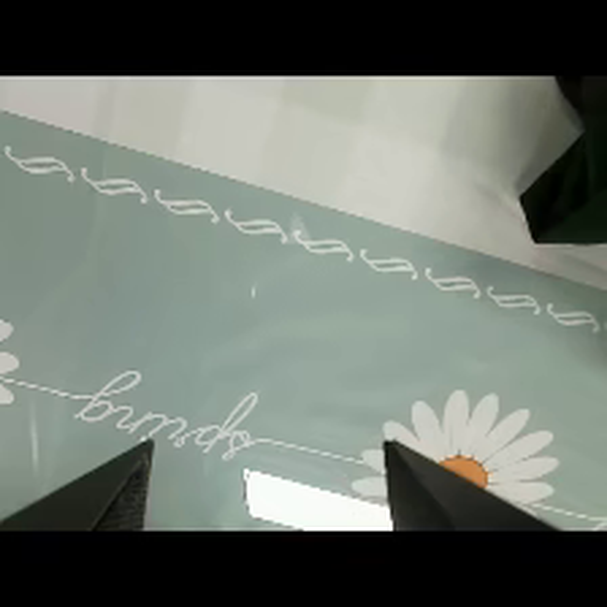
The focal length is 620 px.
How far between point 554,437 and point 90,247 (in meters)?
0.296

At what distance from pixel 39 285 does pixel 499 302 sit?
253 mm

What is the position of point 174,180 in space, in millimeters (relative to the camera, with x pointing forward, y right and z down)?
(316, -45, -80)

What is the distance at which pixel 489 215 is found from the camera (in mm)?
329

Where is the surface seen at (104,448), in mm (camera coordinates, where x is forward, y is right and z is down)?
(372, -95, 67)

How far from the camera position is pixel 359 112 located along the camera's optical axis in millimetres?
306

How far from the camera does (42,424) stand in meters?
0.365

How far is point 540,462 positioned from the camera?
1.272 ft

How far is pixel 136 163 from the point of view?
0.312 m

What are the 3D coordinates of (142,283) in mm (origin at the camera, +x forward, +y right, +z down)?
(336, -66, -29)

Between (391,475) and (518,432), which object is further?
(518,432)

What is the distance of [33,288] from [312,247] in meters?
0.151

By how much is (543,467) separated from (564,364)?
70 mm

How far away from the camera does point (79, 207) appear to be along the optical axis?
31.9 cm

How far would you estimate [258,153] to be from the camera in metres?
0.312

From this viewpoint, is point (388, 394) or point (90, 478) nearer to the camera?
point (90, 478)

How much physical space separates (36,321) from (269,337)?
0.129m

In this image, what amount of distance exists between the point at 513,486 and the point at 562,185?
18.9 cm

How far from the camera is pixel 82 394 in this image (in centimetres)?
35.9

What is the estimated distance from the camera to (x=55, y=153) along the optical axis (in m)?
0.309

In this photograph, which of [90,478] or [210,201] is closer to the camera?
[90,478]
